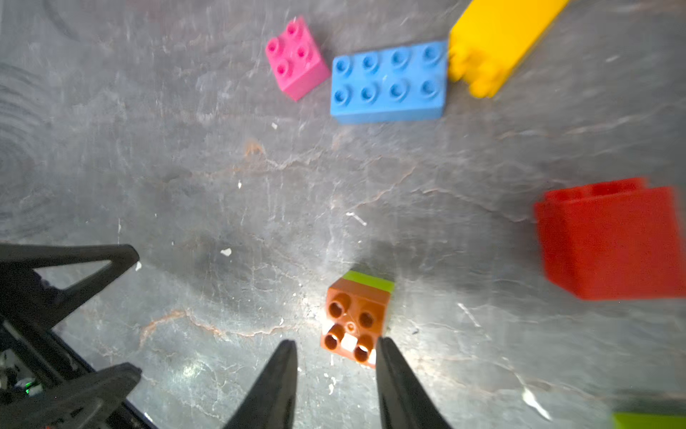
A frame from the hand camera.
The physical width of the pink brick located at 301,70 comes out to 3.2 centimetres.
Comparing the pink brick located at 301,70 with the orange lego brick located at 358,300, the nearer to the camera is the orange lego brick.
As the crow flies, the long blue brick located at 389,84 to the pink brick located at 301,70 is 5.8 centimetres.
